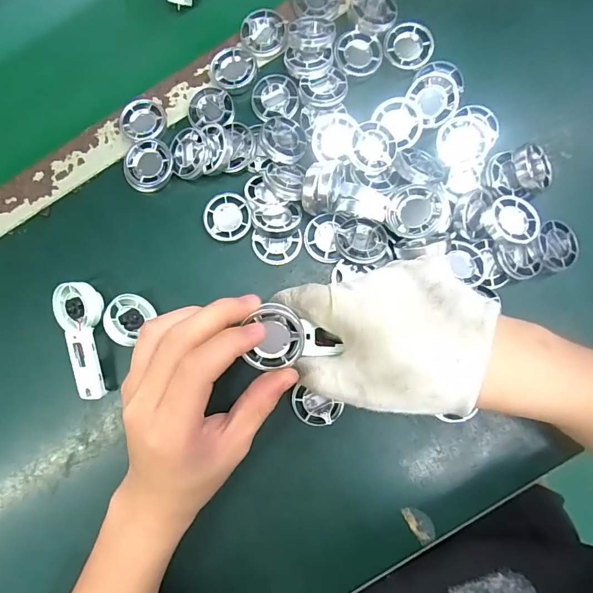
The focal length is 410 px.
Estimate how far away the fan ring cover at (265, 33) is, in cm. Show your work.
Edge pixels: (262, 8), (262, 57)
Real size ≈ 4.2 cm
Apparent size = 57 − 8 = 49 px
Depth = focal length × real size / apparent size = 410 × 4.2 / 49 = 35.1 cm
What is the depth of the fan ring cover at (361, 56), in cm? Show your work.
Edge pixels: (334, 53), (383, 53)
Real size ≈ 4.0 cm
Apparent size = 383 − 334 = 49 px
Depth = focal length × real size / apparent size = 410 × 4.0 / 49 = 33.5 cm
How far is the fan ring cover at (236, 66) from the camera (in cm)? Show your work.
Edge pixels: (209, 69), (257, 69)
Real size ≈ 4.0 cm
Apparent size = 257 − 209 = 48 px
Depth = focal length × real size / apparent size = 410 × 4.0 / 48 = 34.2 cm
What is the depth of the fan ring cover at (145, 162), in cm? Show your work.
Edge pixels: (148, 139), (148, 193)
Real size ≈ 4.5 cm
Apparent size = 193 − 139 = 54 px
Depth = focal length × real size / apparent size = 410 × 4.5 / 54 = 34.2 cm
